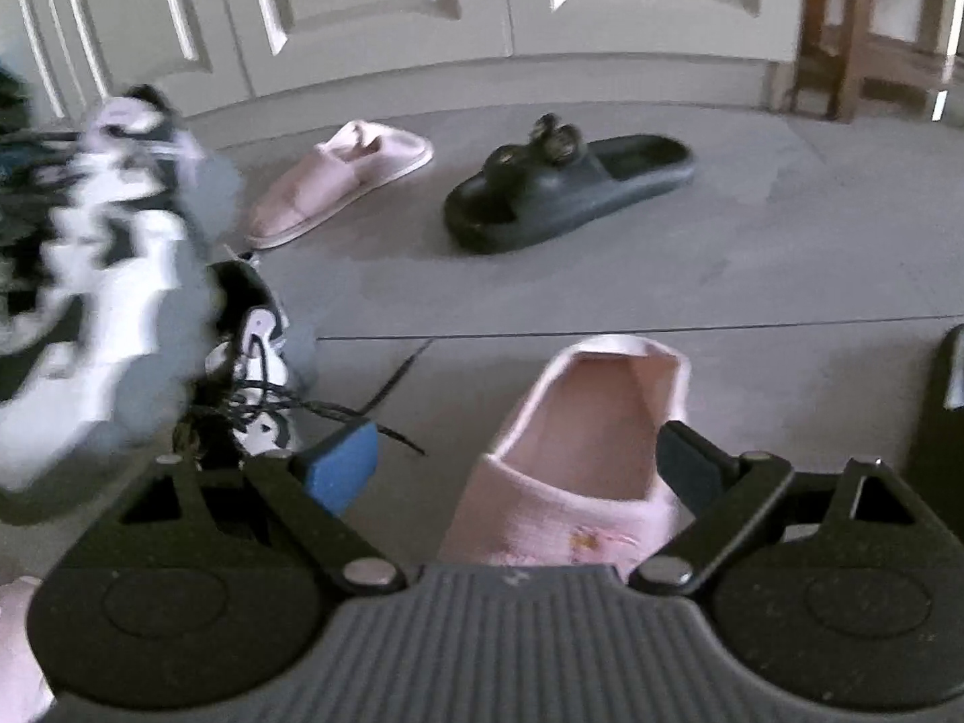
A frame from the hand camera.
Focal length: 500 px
To check whether a tray fits between them, you run a ruler from the black-and-white shoe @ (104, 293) toward the black slide sandal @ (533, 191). Which way in the picture does it point, right or left? Return JSON.
Answer: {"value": "right"}
Suppose the pink slipper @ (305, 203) gets bumped leftward in the photo. Does that move it toward the centre? Return JSON.
Answer: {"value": "no"}
In the camera image, which way does the gripper travel when it goes straight from the black-and-white shoe over to the black slide sandal: left or right? Return JSON.
Answer: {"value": "right"}
Which way, right or left, is the correct direction to pan the camera to centre the wooden shoe rack @ (839, 57)? Return JSON.
Answer: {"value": "right"}
